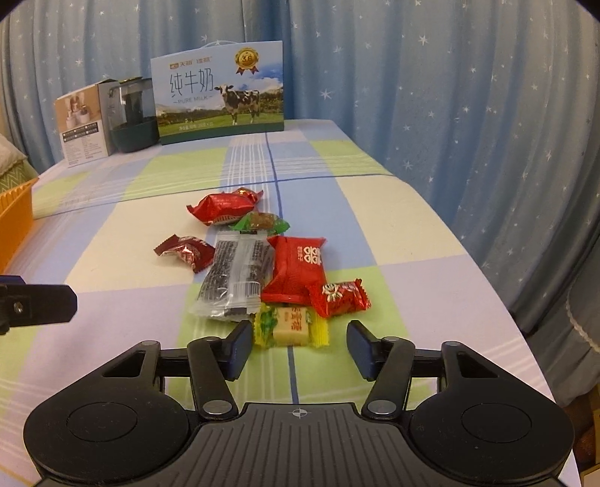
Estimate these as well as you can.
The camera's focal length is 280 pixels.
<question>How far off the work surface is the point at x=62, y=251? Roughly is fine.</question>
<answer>0 inches</answer>
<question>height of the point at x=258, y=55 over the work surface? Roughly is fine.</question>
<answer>7 inches</answer>
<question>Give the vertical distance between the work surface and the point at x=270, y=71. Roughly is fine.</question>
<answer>5 inches</answer>
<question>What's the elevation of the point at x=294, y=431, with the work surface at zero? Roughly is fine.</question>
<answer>4 inches</answer>
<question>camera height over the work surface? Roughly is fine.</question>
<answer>6 inches</answer>
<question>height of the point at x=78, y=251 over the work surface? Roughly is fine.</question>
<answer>0 inches</answer>
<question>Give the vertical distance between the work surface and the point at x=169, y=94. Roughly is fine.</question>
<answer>4 inches</answer>
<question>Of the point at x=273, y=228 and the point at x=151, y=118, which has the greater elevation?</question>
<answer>the point at x=151, y=118</answer>
